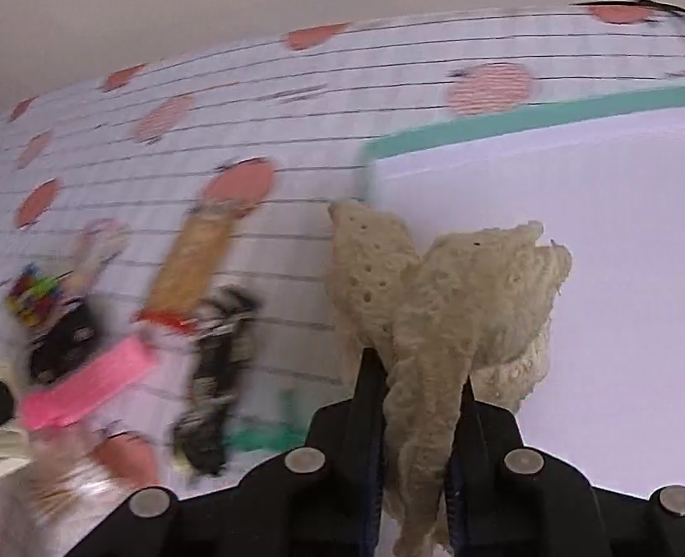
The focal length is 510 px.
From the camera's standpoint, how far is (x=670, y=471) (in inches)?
6.76

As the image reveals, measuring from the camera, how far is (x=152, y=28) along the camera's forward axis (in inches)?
21.82

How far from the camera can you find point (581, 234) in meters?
0.25

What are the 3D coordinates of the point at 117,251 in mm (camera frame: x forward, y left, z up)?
(383, 184, 18)

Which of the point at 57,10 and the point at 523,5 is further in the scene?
the point at 57,10

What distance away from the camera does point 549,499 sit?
0.06 metres

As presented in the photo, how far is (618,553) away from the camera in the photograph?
60 millimetres

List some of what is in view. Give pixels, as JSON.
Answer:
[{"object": "cream lace scrunchie", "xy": [446, 299]}]

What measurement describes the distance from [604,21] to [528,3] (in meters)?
0.09

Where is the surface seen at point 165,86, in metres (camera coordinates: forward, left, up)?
(0.515, 0.204, 0.208)

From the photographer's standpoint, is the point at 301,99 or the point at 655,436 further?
the point at 301,99

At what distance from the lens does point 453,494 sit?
0.249 feet

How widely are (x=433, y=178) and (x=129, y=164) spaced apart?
1.000 ft

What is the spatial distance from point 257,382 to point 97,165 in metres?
0.34

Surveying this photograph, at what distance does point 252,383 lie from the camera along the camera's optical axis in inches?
10.79

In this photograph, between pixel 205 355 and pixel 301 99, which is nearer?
pixel 205 355

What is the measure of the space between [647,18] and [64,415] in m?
0.53

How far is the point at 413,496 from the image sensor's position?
0.289 feet
